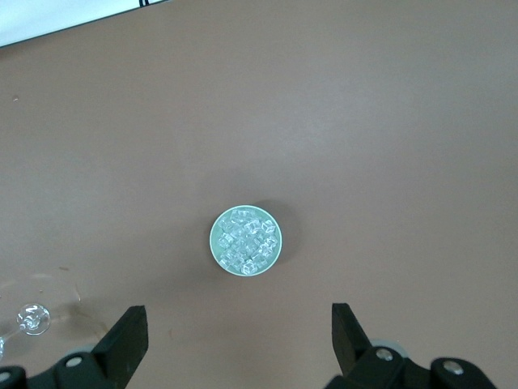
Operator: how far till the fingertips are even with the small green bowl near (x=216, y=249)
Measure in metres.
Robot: Still 0.420 metres.
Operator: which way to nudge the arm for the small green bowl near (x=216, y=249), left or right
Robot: Should be left.
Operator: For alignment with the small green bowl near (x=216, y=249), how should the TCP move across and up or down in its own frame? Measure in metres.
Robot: Move the gripper 0.069 metres to the left and 0.090 metres down.
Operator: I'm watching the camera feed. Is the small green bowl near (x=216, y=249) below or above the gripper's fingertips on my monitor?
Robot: In the image, the small green bowl near (x=216, y=249) is above the gripper's fingertips.
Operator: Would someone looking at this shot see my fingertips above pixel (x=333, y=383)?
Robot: Yes.
